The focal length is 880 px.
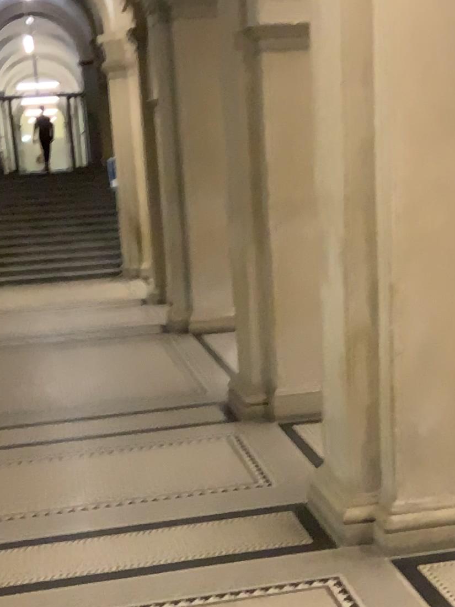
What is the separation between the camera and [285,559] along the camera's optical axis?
191 inches

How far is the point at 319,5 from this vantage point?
15.8ft

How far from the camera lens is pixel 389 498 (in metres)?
4.93

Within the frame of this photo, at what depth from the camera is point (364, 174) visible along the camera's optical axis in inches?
186

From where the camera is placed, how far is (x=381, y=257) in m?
4.70

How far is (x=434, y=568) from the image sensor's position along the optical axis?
4.67 metres

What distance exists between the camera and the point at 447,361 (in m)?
4.88

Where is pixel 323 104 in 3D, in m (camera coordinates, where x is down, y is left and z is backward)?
(-1.08, -0.52, -4.85)

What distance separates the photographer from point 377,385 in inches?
191

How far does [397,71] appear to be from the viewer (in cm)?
457
